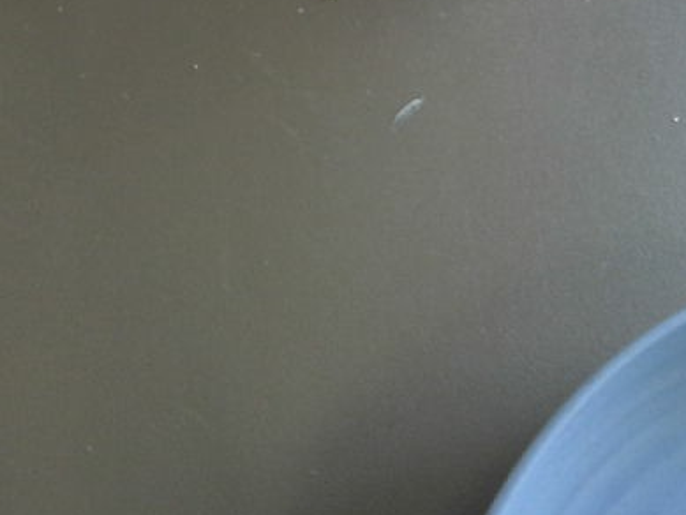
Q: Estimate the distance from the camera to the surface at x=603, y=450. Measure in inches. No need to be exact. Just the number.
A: 7
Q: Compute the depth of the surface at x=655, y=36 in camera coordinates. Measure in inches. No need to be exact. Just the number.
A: 9
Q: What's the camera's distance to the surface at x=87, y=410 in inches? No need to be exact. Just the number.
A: 7
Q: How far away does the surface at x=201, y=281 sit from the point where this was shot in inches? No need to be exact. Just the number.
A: 7
